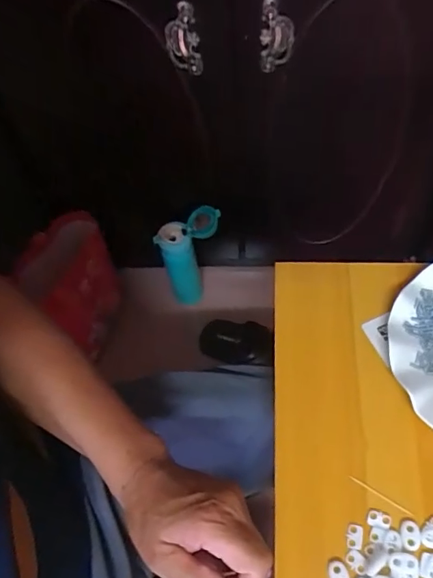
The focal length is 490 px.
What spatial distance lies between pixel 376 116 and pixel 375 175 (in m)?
0.134

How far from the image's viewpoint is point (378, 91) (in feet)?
2.204

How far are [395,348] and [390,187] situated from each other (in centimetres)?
49.4

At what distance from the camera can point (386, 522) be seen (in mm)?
369

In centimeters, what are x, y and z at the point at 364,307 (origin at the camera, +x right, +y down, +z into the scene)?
(14.2, 1.9, 46.5)

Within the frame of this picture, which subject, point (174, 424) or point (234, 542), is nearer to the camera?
point (234, 542)

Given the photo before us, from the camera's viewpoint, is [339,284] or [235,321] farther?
[235,321]

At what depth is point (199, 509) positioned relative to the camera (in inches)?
12.93

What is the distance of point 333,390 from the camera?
0.449 metres

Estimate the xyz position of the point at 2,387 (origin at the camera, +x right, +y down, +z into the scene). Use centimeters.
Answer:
(-18.4, 8.5, 41.8)

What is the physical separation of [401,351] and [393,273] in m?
0.091

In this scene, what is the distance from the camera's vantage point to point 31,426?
1.525 feet

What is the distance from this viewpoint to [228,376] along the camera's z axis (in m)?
0.533

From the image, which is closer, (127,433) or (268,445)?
(127,433)

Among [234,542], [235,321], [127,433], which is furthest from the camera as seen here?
[235,321]

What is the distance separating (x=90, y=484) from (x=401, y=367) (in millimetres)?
317

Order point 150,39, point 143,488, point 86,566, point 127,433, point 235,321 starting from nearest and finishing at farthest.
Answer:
point 143,488, point 127,433, point 86,566, point 150,39, point 235,321

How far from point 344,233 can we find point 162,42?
484mm

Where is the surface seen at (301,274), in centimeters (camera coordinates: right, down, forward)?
(8.6, -1.3, 49.5)

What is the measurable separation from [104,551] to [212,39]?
23.17 inches

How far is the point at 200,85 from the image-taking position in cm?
68.1

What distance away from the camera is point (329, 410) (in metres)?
0.448

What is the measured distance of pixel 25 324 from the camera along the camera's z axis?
0.420m
